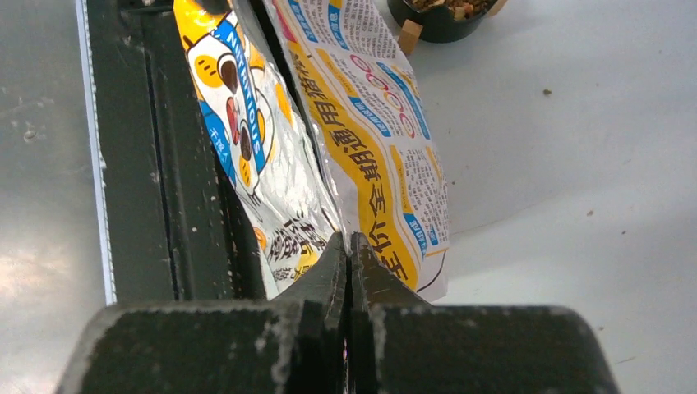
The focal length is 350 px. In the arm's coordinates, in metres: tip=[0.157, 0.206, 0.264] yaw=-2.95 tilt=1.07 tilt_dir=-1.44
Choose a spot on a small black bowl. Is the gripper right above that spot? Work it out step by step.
Small black bowl: at (444, 29)
Spot straight below the gripper: (324, 252)
Error right in the picture ≈ 0.129 m
Error up in the picture ≈ 0.251 m
Picture right, in the arm's axes = (cos(yaw), sin(yaw)) = (cos(-2.95), sin(-2.95)) = (-0.982, -0.190)
Picture up, in the arm's axes = (-sin(yaw), cos(yaw)) = (0.190, -0.982)
Move = error right × picture right + error up × picture up = 0.129 × (-0.982, -0.190) + 0.251 × (0.190, -0.982) = (-0.079, -0.271) m
Target = tip + move = (0.157, 0.206) + (-0.079, -0.271) = (0.078, -0.065) m
Distance to move = √((-0.079)² + (-0.271)²) = 0.282 m
Lined up (within 0.02 m)? 0.282 ≥ 0.02, so no
